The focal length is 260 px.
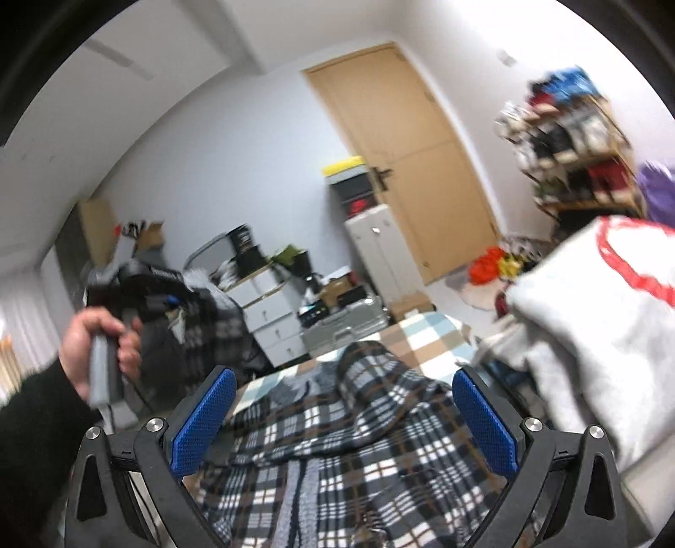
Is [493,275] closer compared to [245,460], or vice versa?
[245,460]

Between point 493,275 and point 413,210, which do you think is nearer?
point 493,275

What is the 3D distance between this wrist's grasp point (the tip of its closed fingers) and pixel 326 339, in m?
1.27

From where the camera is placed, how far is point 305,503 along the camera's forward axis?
25.2 centimetres

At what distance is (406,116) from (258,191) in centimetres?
129.9

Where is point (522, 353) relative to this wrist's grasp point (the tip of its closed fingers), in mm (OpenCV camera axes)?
(202, 33, 116)

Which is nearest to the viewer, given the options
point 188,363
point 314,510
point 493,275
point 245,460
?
point 314,510

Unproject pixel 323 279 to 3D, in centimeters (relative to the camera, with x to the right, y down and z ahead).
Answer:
(-14.7, -9.5, 175.5)

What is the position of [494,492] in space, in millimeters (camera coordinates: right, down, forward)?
(147, 198, 169)

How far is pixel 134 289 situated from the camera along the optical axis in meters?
0.23

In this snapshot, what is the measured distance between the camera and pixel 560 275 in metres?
0.23

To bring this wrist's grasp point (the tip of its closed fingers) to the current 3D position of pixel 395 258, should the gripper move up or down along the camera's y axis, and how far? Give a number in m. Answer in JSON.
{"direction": "up", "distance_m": 0.240}

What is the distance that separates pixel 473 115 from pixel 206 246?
227.2 centimetres

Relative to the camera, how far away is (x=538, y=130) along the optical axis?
29.70 inches

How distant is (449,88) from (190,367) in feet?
7.55

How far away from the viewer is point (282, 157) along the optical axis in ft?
5.76

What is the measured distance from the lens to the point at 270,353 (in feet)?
5.45

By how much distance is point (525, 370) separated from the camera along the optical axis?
226mm

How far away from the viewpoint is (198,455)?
2.67 inches

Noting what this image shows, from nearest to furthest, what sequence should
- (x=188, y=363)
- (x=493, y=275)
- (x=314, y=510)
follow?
(x=314, y=510)
(x=188, y=363)
(x=493, y=275)

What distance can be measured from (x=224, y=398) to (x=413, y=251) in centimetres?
199.6

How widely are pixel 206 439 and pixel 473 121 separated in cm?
219.2

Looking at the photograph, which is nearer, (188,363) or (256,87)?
(188,363)

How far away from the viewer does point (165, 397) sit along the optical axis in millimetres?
1715

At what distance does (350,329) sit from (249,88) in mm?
2087

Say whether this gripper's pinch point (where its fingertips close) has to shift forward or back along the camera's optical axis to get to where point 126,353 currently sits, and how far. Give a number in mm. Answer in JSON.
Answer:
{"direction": "forward", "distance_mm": 54}

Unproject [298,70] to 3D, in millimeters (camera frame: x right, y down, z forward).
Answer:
(-386, -1835, 1540)
